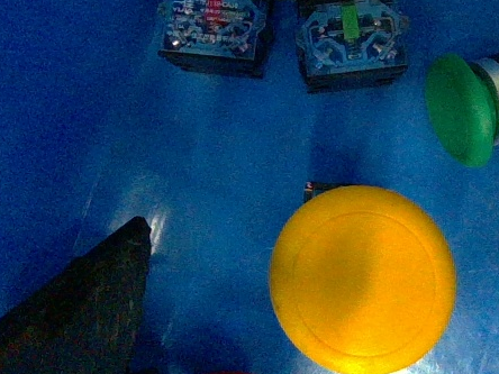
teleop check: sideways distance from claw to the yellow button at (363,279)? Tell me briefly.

Looks like 0.6 centimeters to the right.

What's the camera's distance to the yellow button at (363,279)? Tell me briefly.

8.8 centimeters.

